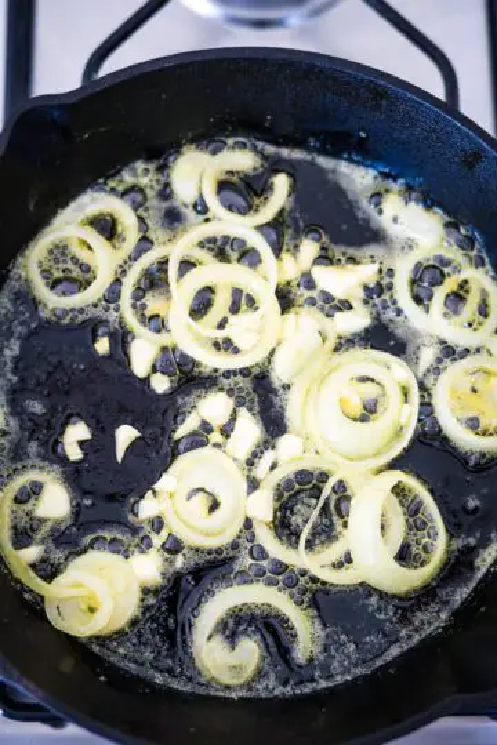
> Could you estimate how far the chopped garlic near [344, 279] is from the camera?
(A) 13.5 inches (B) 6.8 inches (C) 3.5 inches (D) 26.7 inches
D
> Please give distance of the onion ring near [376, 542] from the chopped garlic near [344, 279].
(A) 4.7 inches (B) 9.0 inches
A
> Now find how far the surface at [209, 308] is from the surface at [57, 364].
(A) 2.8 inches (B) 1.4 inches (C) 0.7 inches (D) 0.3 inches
A
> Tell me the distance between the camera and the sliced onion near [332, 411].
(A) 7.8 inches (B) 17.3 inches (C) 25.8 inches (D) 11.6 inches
C
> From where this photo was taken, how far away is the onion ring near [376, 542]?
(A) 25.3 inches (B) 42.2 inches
A
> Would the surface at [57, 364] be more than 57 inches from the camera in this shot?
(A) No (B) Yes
A
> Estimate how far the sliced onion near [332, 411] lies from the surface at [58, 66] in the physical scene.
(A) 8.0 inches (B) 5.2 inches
A
